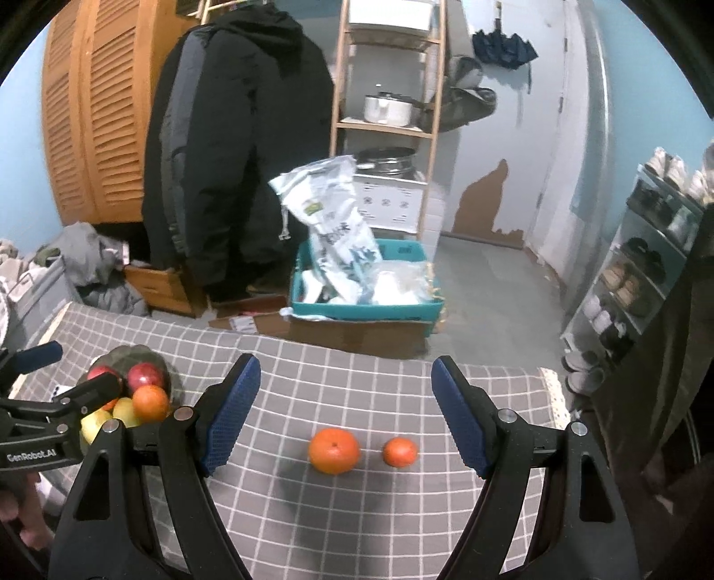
- What's the camera depth reading for point (198, 170) in cm? Number only.
= 51.4
- What's the z-distance of point (301, 367) from the camera in cm? Number only.
= 43.4
- Along the viewing direction, how far away is the small tangerine at (400, 451) in cm? Number only.
= 31.1
- how much deeper in the frame is point (472, 214) than point (341, 117)
Report lengths in cm. Number only.
= 84.3
- Please tell me the depth of point (515, 144) as seen from the camera. Report lengths in cm. Number only.
= 125.2
